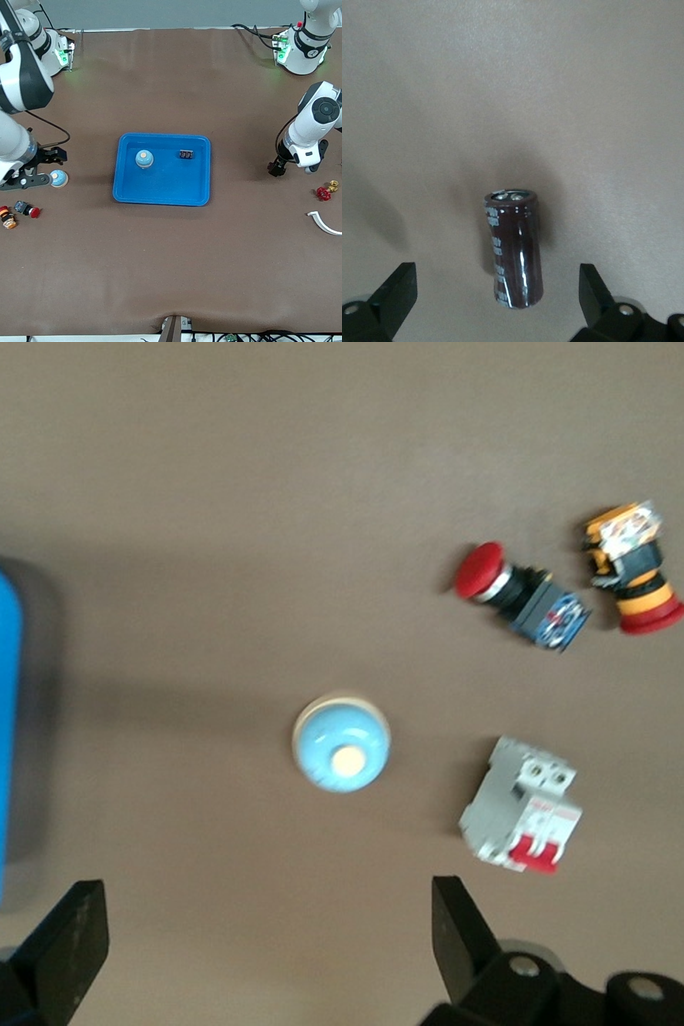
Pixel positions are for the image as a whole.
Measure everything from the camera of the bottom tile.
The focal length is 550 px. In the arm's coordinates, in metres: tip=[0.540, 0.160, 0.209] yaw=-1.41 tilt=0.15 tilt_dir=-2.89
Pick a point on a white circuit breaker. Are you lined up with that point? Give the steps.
White circuit breaker: at (523, 803)
Where the gripper would land: (280, 691)
Offset right in the image ≈ 0.147 m
Offset up in the image ≈ -0.059 m
Image right, in the arm's axes = (cos(yaw), sin(yaw)) = (cos(-1.41), sin(-1.41)) = (0.160, -0.987)
Image up, in the arm's axes = (-sin(yaw), cos(yaw)) = (0.987, 0.160)
Move = offset right × image right + offset up × image up = 0.147 × (0.160, -0.987) + (-0.059) × (0.987, 0.160) = (-0.035, -0.155) m
Target = tip + move = (0.540, 0.160) + (-0.035, -0.155) = (0.505, 0.005) m
Distance to move = √((-0.035)² + (-0.155)²) = 0.159 m
Lined up (within 0.02 m)? 0.159 ≥ 0.02, so no
